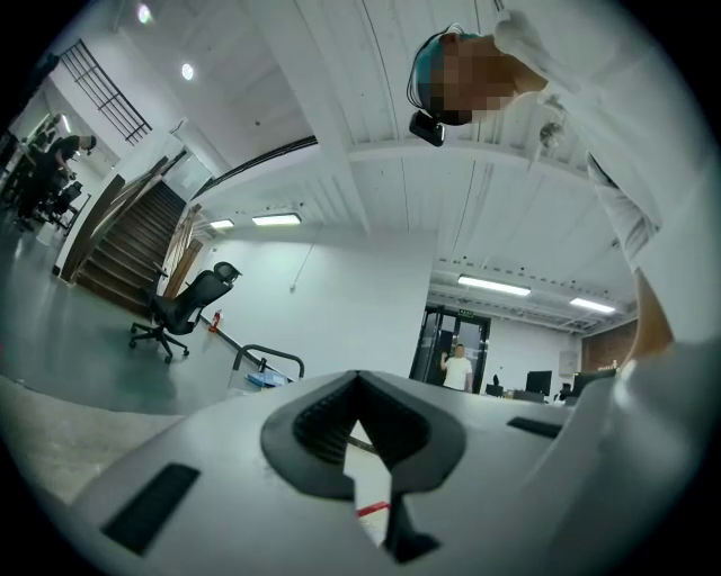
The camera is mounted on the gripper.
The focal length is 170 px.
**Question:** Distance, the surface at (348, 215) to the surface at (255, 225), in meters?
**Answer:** approx. 2.45 m

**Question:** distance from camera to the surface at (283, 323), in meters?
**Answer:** approx. 2.28 m

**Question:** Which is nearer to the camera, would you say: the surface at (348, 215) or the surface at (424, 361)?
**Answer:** the surface at (348, 215)

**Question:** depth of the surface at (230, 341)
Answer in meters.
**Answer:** approx. 2.40 m

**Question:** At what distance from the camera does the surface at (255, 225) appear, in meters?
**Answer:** approx. 3.43 m

